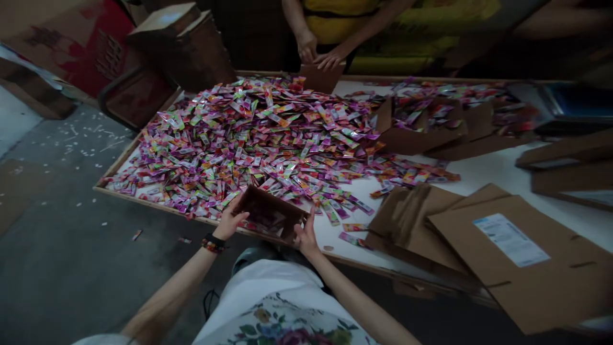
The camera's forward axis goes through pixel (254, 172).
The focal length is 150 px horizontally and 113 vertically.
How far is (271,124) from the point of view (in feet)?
2.02

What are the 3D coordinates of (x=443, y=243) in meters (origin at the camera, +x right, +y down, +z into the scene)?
(0.480, 0.240, 0.380)

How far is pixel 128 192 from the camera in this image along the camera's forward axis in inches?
29.56

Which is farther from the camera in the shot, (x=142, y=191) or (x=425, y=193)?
(x=142, y=191)

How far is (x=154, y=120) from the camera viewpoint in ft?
2.86

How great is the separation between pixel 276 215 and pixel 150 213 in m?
1.32

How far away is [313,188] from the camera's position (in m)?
0.61

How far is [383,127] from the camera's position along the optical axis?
1.790 feet

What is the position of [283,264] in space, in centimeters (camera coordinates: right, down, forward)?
(7.2, 31.3, 38.3)

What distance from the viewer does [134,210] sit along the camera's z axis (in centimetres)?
138.7

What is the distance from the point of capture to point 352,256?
52.2cm

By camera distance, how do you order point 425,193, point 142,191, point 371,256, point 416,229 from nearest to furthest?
point 416,229 < point 425,193 < point 371,256 < point 142,191

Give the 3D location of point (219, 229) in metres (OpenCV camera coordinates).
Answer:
(-0.089, 0.188, 0.369)

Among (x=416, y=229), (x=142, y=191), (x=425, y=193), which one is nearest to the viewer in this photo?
(x=416, y=229)

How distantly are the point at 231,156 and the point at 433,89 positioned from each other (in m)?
1.06

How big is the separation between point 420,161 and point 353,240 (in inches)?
21.09

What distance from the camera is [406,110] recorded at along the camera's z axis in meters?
0.56

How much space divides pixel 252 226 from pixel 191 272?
0.31 meters

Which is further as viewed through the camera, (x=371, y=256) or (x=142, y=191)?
(x=142, y=191)

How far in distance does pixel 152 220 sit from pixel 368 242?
5.219 feet

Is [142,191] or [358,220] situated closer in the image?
[358,220]

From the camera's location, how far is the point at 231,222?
0.37 metres

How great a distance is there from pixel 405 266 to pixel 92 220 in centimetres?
227.7
